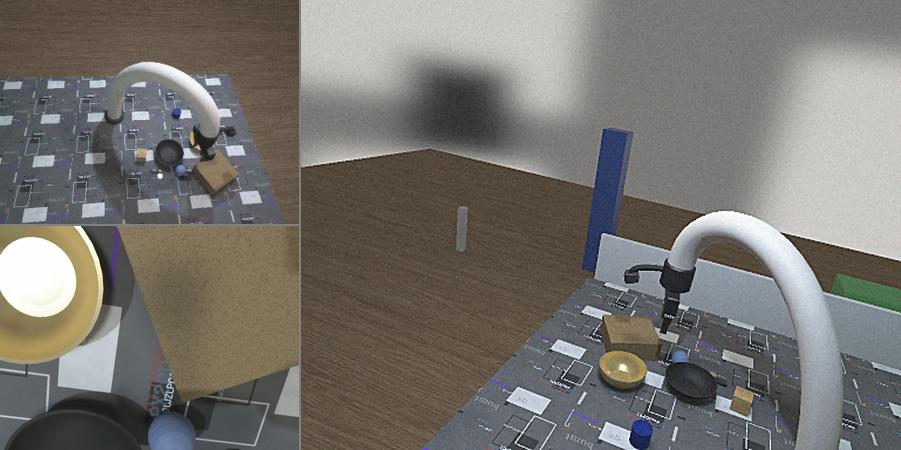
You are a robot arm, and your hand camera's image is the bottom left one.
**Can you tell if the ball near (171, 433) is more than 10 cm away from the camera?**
yes

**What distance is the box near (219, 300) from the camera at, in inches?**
6.5 in

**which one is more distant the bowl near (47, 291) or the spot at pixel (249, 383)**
the spot at pixel (249, 383)

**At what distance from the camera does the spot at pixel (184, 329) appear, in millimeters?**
169 mm

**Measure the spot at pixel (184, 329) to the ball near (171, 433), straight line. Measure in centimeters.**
9.2 cm

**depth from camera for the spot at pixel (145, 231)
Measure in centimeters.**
15.1 cm

